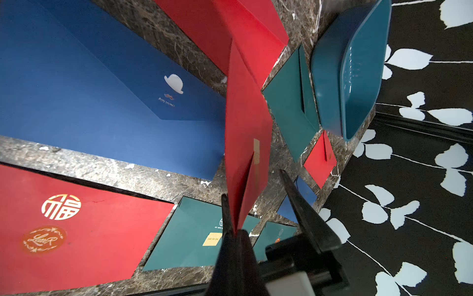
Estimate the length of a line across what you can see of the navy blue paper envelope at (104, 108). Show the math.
Physical size ≈ 11.0 cm
Endpoints: (95, 154), (123, 25)
Size in the image = √((123 − 95)² + (154 − 25)²) = 132 px
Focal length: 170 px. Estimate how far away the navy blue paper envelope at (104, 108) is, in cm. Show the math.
Distance = focal length × physical size ÷ size in the image = 170 × 11.0 ÷ 132 = 14.2 cm
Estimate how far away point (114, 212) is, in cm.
18.2
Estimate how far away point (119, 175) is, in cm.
17.7
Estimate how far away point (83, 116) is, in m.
0.142
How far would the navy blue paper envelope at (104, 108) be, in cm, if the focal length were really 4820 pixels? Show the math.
Distance = focal length × physical size ÷ size in the image = 4820 × 11.0 ÷ 132 = 401.7 cm
